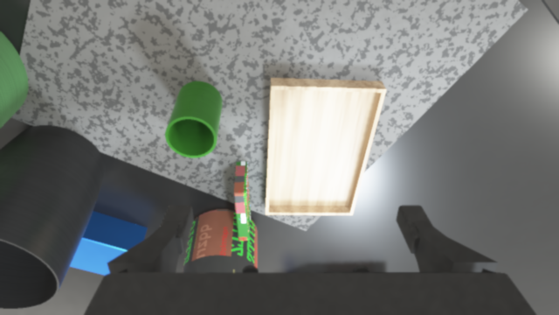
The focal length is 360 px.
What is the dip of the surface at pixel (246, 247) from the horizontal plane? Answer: roughly 90 degrees
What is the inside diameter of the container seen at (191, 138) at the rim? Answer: roughly 1.3 inches
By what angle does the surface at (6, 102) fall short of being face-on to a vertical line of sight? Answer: roughly 90 degrees
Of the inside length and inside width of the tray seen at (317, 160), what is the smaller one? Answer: roughly 3.4 inches
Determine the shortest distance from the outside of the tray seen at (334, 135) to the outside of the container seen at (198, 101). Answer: roughly 1.6 inches
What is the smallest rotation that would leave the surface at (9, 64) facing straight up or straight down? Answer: roughly 90 degrees
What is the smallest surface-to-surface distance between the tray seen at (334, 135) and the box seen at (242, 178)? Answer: roughly 0.6 inches
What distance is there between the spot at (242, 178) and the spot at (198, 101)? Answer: roughly 3.5 inches
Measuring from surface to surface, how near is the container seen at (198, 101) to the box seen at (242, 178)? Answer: roughly 2.1 inches
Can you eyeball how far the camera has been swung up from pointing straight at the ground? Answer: roughly 39 degrees
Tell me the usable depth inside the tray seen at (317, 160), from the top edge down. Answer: roughly 0.4 inches
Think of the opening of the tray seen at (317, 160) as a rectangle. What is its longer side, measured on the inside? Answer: roughly 5.6 inches
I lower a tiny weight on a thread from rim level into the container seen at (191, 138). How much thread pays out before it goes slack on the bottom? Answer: roughly 1.9 inches
